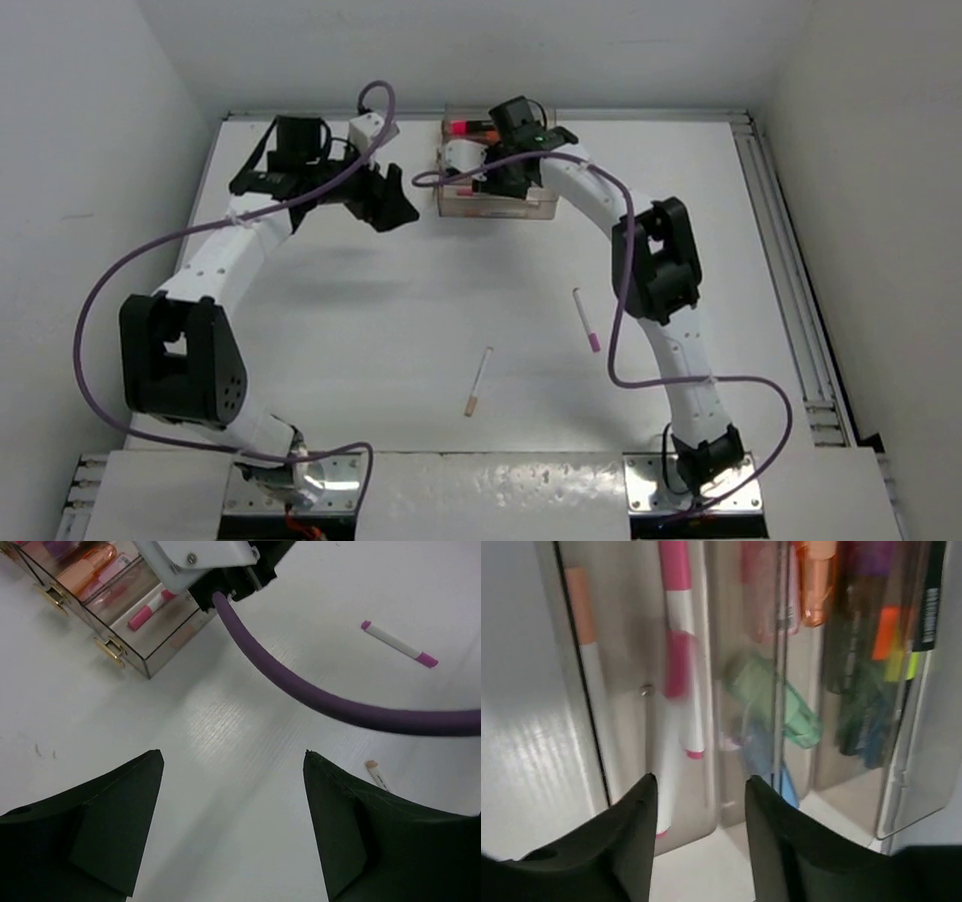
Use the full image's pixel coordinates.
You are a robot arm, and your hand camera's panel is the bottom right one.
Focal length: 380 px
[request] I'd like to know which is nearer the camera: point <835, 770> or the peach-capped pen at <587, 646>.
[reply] That's the peach-capped pen at <587, 646>.
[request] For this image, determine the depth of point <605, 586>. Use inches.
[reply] Its depth is about 6.5 inches.
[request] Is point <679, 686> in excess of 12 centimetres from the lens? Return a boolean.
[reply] True
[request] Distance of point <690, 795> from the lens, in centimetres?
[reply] 23.5 centimetres.
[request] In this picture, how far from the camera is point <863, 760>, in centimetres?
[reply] Maybe 29.3 centimetres.
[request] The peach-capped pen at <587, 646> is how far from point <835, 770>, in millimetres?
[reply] Looks like 203 millimetres.
